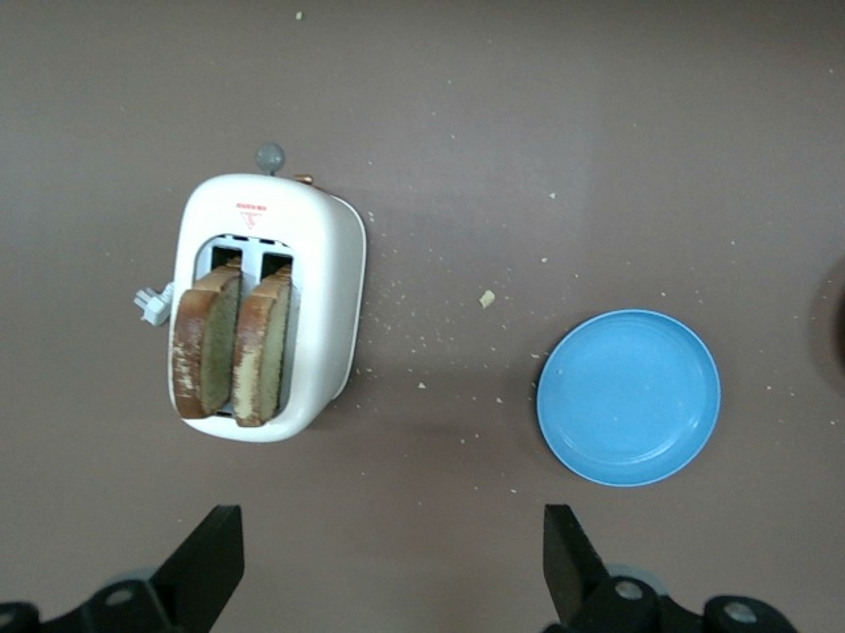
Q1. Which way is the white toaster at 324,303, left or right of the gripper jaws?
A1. left

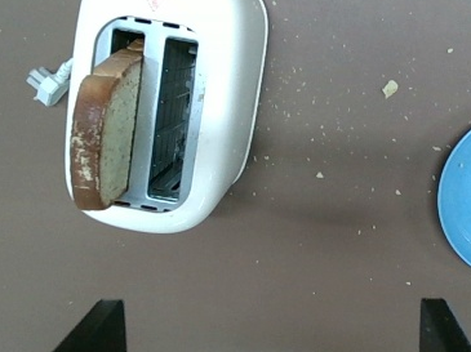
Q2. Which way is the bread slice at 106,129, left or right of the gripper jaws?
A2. left

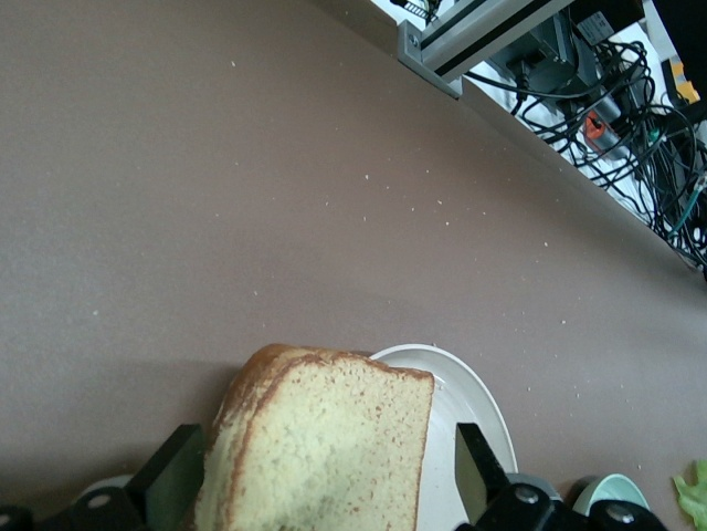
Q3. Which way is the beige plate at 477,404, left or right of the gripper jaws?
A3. right

